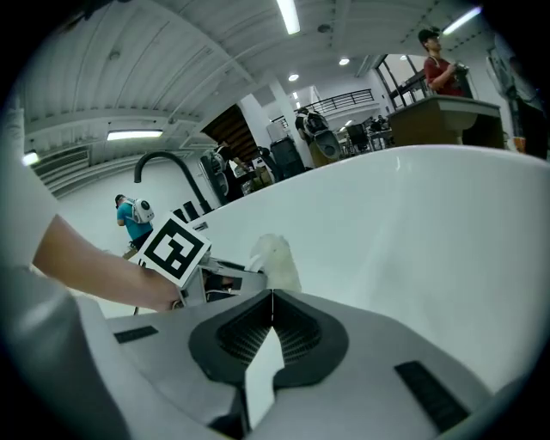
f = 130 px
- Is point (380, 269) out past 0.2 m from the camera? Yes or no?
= Yes.
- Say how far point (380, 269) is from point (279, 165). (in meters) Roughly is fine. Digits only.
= 3.2
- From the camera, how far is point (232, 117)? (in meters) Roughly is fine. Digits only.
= 2.9
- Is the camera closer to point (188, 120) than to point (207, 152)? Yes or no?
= Yes.
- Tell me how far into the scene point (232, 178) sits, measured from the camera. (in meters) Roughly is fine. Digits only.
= 2.6
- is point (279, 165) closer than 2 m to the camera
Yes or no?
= No.
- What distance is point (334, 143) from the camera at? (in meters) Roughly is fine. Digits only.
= 1.6
